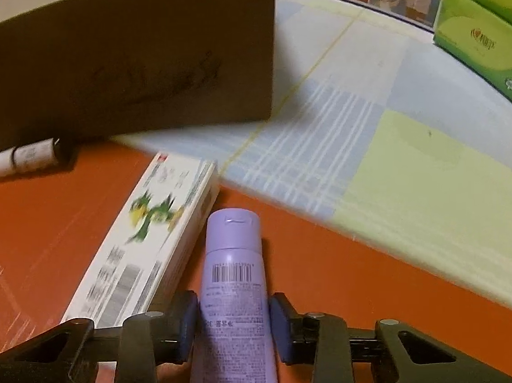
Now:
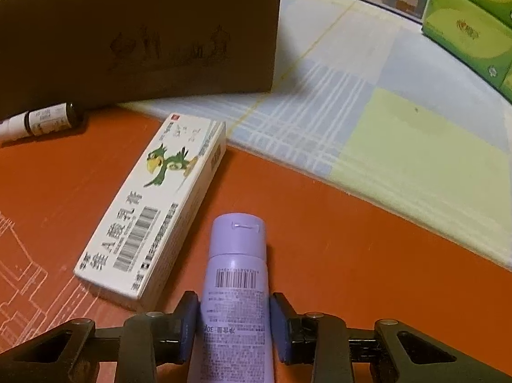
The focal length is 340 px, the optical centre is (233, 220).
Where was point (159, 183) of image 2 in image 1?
[142, 238]
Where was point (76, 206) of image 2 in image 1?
[63, 254]
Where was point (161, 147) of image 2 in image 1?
[146, 194]
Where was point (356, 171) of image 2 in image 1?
[362, 212]
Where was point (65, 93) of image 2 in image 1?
[54, 125]
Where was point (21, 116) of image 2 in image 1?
[8, 153]
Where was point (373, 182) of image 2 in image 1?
[381, 224]
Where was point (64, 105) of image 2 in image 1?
[50, 141]
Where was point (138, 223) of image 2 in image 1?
[119, 286]
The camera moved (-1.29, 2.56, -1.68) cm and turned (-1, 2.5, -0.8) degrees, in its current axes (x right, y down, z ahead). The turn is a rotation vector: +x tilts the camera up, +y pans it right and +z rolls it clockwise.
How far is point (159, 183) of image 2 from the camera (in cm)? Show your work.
In image 1: (142, 238)
Lens distortion: small
With the camera's turn undone = (142, 238) rotated by (1, -2.5, 0.8) degrees = (126, 231)
Disparity in y = 231 - 183 = 48 px
Pixels from centre = 231 - 220 = 11 px
Depth = (focal length * move down - pixels from centre * move ahead) / disparity = (340 * 2.56 - 11 * (-1.68)) / 48 = (870.4 - (-18.48)) / 48 = 888.88 / 48 = 18.5 cm
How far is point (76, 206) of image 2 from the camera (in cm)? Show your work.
In image 1: (63, 254)
Lens distortion: too large to triangulate
Depth by eye ≈ 20.5 cm
